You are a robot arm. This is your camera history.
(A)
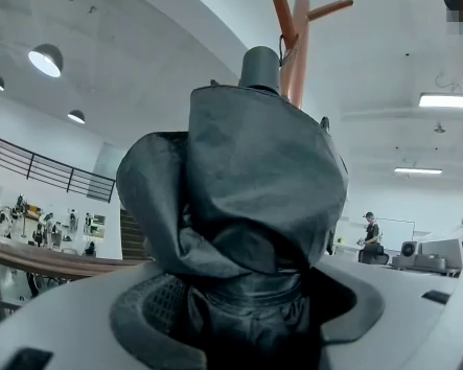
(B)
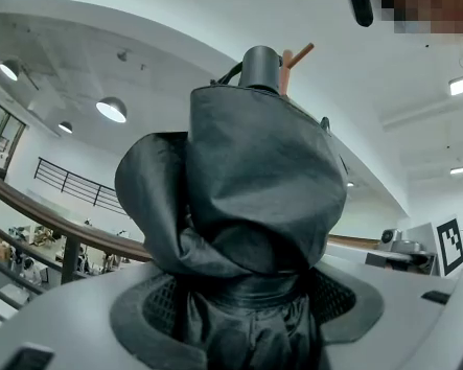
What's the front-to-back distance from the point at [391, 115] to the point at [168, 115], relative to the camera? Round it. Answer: Roughly 2.2 m.
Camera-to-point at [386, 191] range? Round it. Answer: Roughly 2.2 m.
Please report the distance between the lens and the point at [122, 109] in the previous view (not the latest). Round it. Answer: Roughly 4.0 m.
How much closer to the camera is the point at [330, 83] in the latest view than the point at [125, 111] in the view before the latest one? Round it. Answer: 2.6 m.
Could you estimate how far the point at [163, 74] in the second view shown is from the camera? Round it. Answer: Roughly 2.6 m.
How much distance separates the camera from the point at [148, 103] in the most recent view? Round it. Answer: Roughly 3.5 m.
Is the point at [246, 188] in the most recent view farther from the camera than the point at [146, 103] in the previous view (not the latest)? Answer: No.
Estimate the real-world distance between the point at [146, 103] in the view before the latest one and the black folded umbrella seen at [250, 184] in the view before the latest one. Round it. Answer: Roughly 5.0 m.
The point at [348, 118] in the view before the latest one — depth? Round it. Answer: Roughly 2.4 m.
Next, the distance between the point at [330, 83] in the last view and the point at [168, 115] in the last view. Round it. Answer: Roughly 3.8 m.
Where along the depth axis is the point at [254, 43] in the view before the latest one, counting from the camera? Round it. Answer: Roughly 0.8 m.
